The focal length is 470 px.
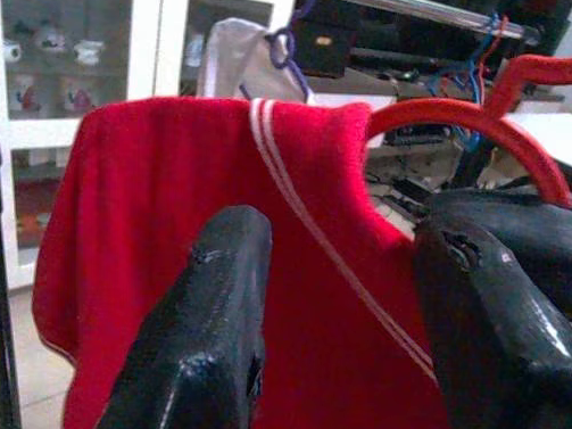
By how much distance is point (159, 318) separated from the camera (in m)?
0.065

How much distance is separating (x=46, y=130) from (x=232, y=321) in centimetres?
103.9

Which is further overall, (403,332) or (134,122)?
(134,122)

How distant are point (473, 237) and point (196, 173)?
110 millimetres

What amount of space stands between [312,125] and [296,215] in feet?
0.087

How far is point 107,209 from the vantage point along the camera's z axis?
19.7cm

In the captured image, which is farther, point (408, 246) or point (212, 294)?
point (408, 246)

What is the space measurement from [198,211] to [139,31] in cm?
94.7

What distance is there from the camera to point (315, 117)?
13.3cm

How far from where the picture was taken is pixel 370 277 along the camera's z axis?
0.111 meters

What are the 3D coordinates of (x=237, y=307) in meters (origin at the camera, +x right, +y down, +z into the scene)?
(-0.007, 0.013, 0.065)

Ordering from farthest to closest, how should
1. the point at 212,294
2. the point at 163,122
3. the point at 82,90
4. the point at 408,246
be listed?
the point at 82,90 > the point at 163,122 > the point at 408,246 > the point at 212,294

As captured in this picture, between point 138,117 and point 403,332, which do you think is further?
point 138,117

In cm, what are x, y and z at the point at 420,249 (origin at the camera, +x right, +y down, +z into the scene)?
(2.7, 0.7, 9.3)

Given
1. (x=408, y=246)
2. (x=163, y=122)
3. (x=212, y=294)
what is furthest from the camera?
(x=163, y=122)

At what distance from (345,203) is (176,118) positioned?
8.8 centimetres

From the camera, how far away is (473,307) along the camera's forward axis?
0.223ft

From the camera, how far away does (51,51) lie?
3.098 feet

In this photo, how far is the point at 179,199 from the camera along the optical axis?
0.568ft

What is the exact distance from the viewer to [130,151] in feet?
0.619

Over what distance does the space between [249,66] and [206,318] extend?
510mm

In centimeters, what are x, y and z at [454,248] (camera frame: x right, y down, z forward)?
(2.9, 0.6, 7.8)

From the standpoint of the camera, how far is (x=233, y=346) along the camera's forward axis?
6.2 centimetres
